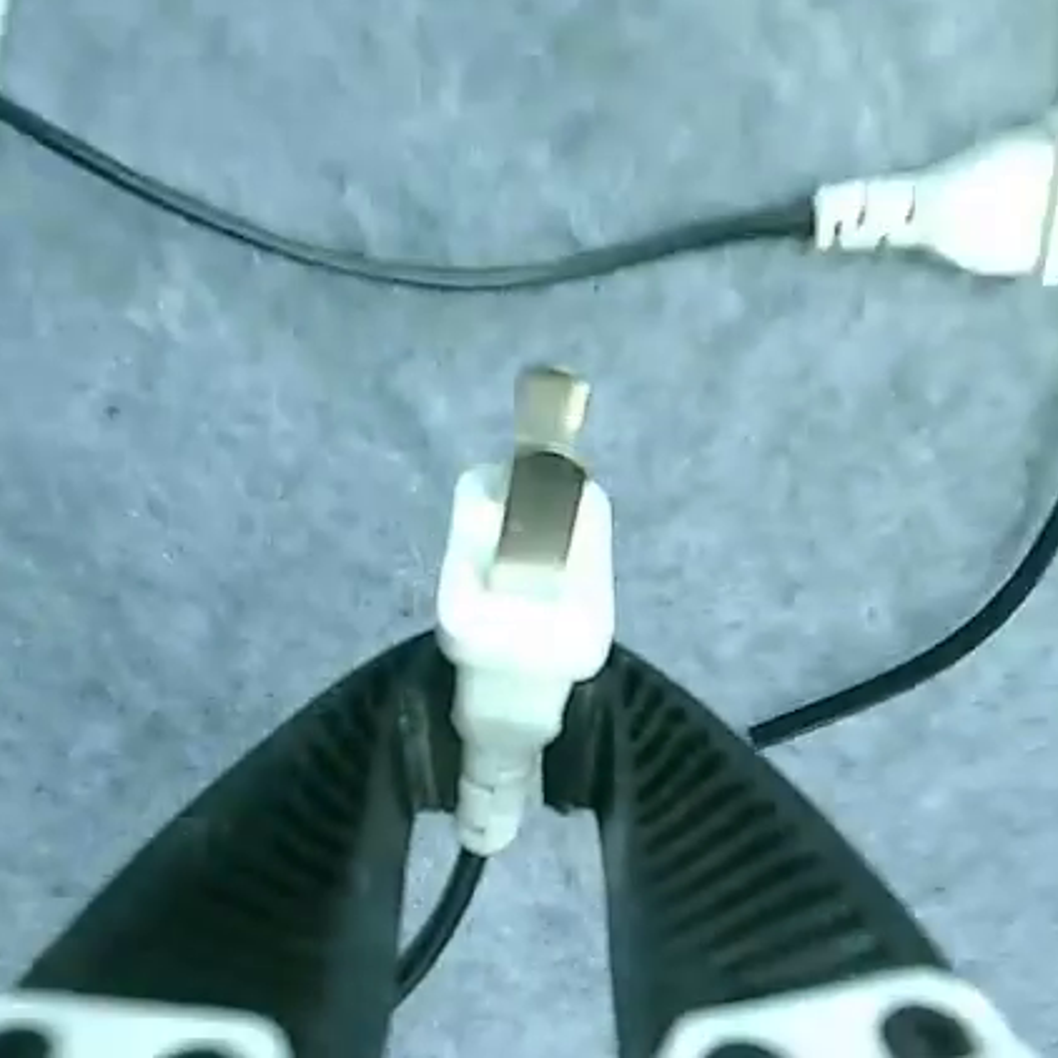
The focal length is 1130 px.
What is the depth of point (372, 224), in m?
0.18
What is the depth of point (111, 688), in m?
0.21
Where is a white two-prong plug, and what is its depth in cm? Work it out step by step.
Location: (996, 211)
Edge pixels: (981, 143), (1024, 274)
Apparent span = √((1024 − 981)² + (274 − 143)²) = 138 px
Real span ≈ 2.1 cm
Depth = focal length × real span ÷ apparent span = 1130 × 2.1 ÷ 138 = 17.2 cm
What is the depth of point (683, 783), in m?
0.10
